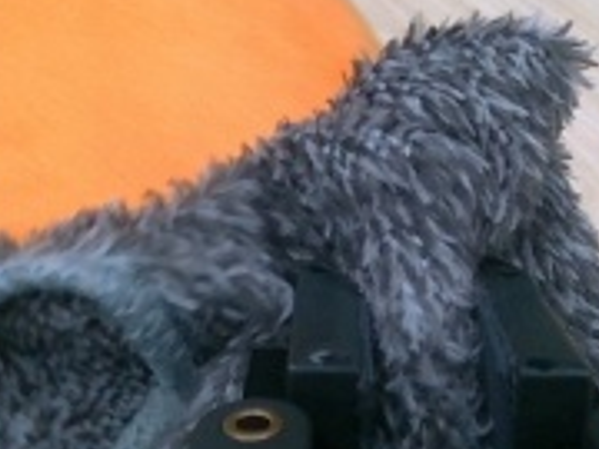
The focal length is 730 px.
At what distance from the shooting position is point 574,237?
10.3 centimetres

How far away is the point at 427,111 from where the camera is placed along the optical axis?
0.091 m

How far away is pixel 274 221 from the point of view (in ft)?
0.311

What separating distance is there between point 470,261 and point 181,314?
0.037 m

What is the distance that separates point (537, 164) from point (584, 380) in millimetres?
33

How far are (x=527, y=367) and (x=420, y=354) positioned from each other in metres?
0.014

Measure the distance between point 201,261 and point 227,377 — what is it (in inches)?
0.61

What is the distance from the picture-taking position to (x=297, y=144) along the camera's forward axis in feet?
0.315

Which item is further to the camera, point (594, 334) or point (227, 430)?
point (594, 334)

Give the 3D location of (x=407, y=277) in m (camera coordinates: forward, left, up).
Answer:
(0.085, -0.013, -0.006)

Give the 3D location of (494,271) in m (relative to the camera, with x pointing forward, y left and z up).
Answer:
(0.089, -0.024, -0.006)

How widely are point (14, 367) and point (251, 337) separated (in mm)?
37

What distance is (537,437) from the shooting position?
2.77 inches

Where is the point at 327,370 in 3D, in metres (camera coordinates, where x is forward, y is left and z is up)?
(0.071, -0.003, -0.014)

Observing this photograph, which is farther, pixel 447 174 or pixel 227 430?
pixel 447 174

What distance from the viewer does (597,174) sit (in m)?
0.227

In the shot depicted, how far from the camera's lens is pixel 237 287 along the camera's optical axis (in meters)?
0.093

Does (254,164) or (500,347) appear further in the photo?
(254,164)

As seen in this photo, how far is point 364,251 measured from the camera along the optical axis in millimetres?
88

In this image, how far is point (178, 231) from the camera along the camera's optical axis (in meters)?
0.098
